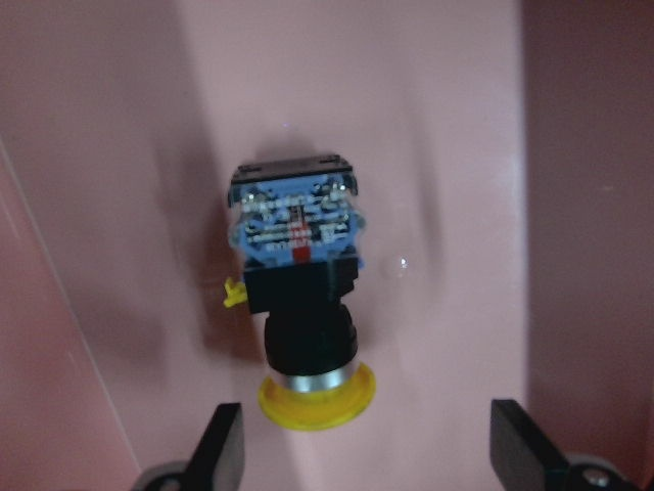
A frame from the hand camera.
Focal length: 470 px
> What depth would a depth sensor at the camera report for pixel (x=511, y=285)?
Somewhere near 174 mm.
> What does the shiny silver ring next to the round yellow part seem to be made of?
Shiny metal
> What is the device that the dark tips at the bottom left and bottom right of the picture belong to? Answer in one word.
Gripper
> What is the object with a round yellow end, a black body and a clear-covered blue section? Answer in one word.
Button
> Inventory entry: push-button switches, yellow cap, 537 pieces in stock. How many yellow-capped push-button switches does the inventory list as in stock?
The inventory lists 537 pieces in stock.
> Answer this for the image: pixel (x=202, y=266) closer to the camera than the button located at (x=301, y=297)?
no
